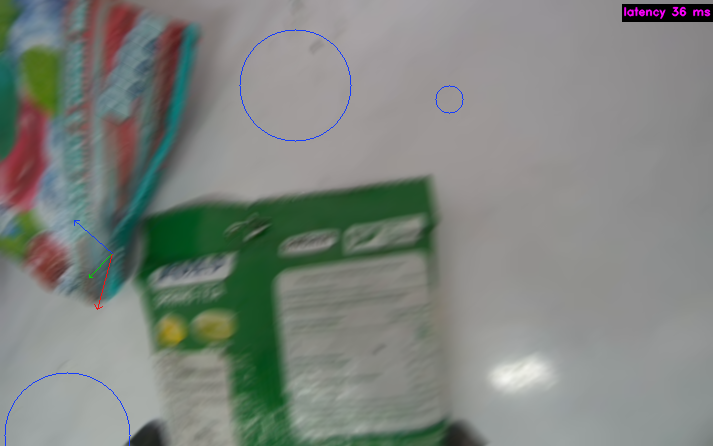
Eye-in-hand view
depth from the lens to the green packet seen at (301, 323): around 5.2 inches
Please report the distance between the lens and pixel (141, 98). around 5.3 inches
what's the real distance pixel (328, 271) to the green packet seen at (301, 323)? around 0.8 inches
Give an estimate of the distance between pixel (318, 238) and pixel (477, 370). around 3.2 inches
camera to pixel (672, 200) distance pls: around 5.8 inches
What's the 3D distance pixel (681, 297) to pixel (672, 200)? around 1.3 inches
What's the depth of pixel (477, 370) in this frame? around 6.0 inches
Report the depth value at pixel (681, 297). around 5.8 inches
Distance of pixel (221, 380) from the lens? around 5.3 inches
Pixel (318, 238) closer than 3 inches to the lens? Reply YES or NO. NO
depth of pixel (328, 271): around 5.3 inches
